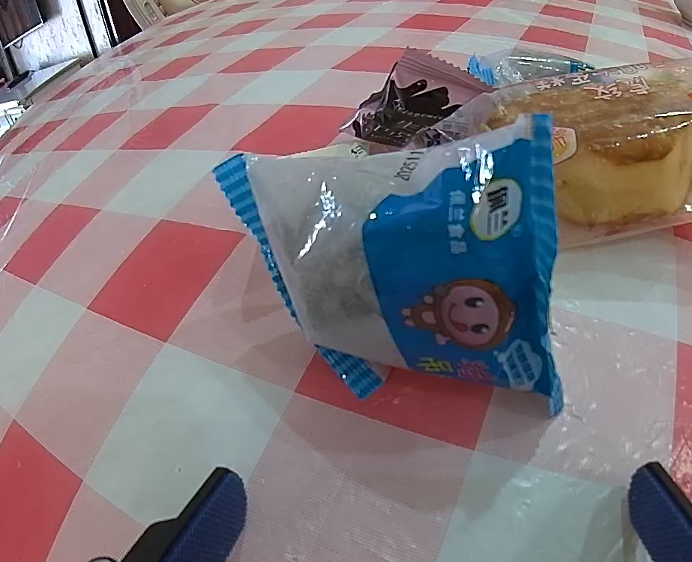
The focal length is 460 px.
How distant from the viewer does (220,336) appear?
15.6cm

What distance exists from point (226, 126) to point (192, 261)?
125mm

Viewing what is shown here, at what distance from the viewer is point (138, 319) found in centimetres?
17.0

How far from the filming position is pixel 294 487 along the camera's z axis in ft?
0.379

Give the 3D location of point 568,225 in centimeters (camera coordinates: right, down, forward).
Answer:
(7.9, -2.2, 15.2)

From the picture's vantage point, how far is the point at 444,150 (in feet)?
0.319

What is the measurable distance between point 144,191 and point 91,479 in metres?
0.161

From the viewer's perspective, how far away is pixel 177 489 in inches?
4.73

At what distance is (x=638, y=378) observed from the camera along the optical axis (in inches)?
4.61

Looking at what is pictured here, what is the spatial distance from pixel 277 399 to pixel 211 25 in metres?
0.569

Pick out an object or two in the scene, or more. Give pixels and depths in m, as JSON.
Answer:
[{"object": "bagged cake", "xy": [620, 149], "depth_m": 0.127}, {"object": "blue packet", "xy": [417, 255], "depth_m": 0.097}]

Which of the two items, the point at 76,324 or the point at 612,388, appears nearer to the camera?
the point at 612,388

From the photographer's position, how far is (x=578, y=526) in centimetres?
9.3

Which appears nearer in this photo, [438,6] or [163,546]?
[163,546]

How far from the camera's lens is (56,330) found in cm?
17.8

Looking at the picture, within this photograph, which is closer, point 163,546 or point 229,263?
point 163,546

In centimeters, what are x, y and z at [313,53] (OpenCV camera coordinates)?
(-3.4, -18.7, 34.9)

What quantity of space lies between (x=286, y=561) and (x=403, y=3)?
0.521m
